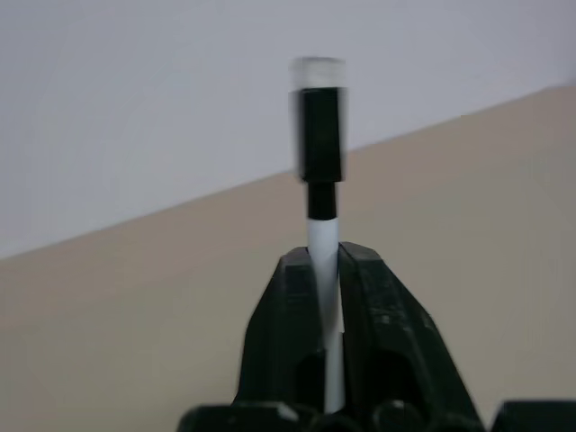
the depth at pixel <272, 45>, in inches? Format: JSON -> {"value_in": 19.8}
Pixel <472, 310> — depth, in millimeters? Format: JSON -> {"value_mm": 294}
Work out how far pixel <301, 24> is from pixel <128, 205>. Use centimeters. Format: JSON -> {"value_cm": 37.0}
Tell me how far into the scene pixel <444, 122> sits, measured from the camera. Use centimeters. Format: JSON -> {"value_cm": 66.1}
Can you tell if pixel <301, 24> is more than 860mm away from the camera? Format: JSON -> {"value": false}
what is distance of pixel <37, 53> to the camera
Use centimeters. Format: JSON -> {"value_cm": 42.2}
